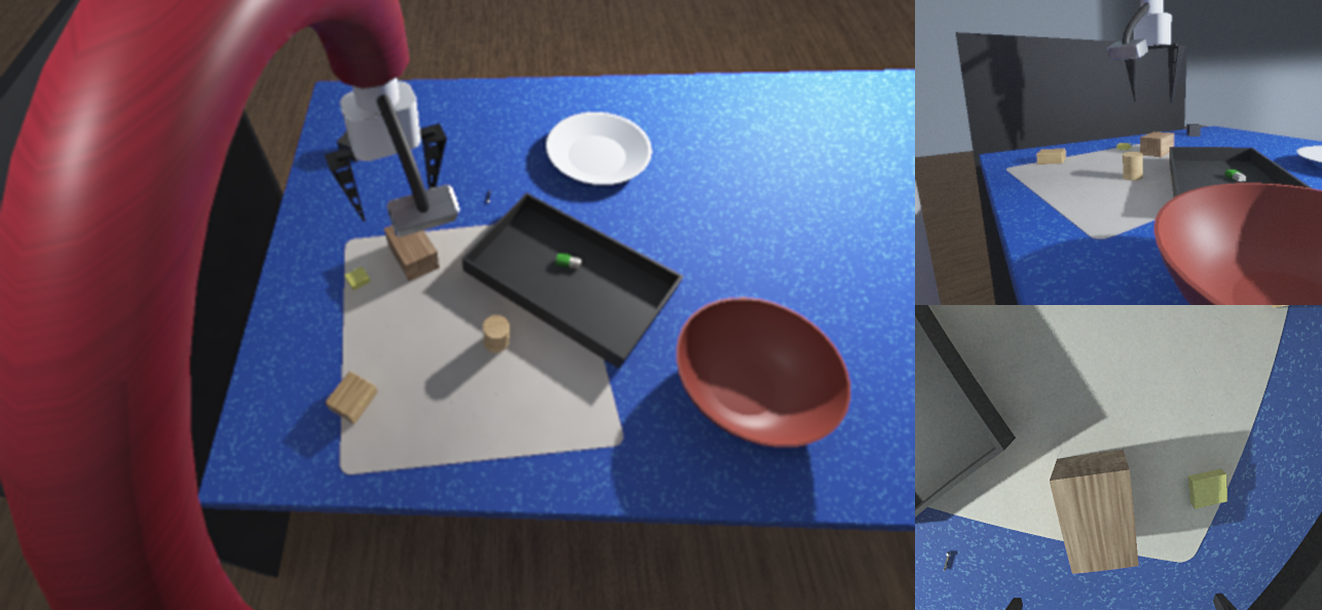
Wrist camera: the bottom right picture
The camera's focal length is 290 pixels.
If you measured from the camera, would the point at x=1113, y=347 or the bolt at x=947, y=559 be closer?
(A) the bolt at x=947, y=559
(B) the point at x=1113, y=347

(B)

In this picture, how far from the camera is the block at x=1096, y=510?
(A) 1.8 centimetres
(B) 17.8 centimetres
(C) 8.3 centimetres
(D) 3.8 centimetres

(B)

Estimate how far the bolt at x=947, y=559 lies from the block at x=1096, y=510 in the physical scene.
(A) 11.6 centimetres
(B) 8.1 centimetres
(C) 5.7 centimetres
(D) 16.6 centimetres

(D)

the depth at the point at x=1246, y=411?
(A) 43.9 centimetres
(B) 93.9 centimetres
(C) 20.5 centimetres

(C)

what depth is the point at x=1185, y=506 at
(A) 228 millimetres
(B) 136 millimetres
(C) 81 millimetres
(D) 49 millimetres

(A)

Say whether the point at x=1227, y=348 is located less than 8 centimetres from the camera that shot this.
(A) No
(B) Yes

(A)

